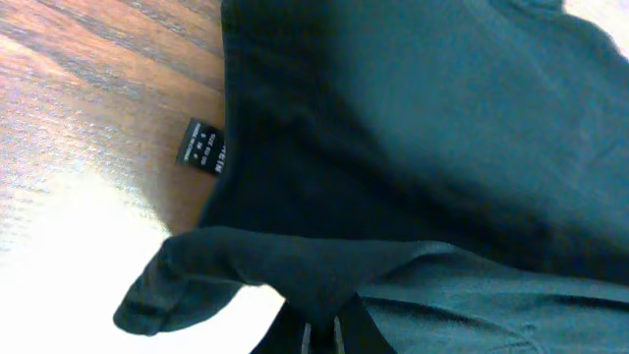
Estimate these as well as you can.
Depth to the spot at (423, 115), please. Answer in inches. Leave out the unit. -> 7
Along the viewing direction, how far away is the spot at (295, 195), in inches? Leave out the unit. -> 6
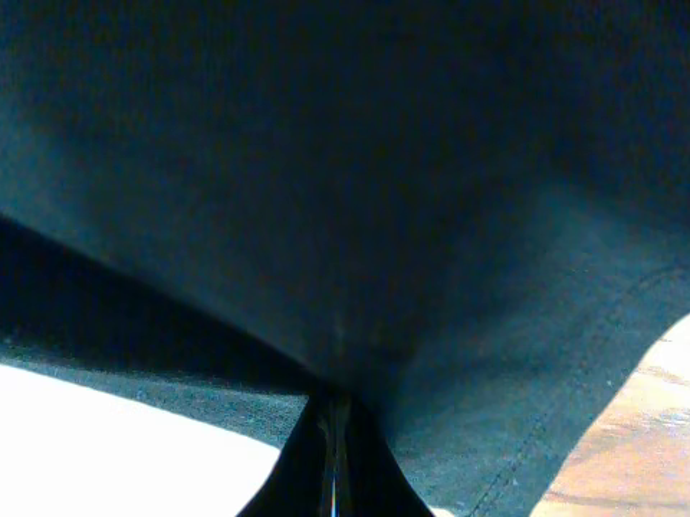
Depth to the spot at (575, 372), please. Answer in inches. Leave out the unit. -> 4
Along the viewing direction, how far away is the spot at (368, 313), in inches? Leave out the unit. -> 4
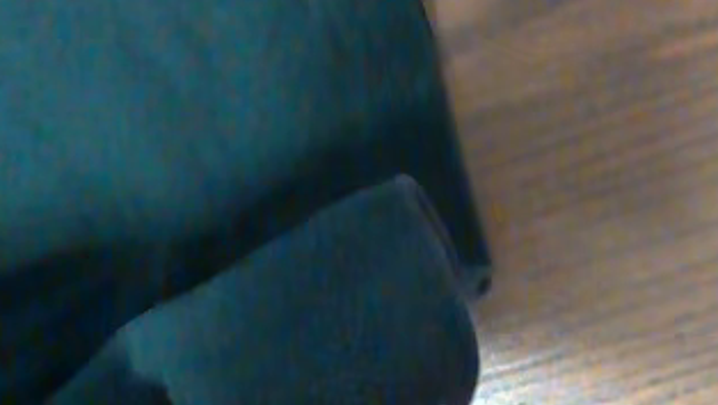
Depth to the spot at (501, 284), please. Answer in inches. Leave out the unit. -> 6
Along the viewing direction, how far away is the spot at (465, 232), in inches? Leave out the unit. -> 6
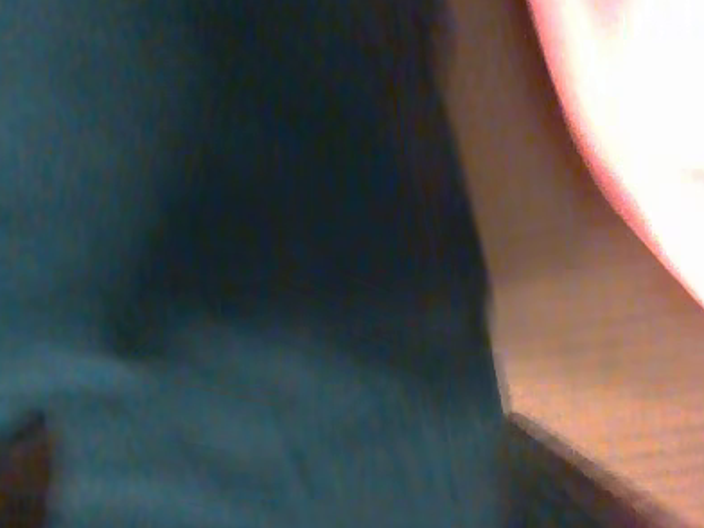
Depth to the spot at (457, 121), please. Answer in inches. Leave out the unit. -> 5
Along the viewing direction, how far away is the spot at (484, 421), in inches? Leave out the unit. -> 5
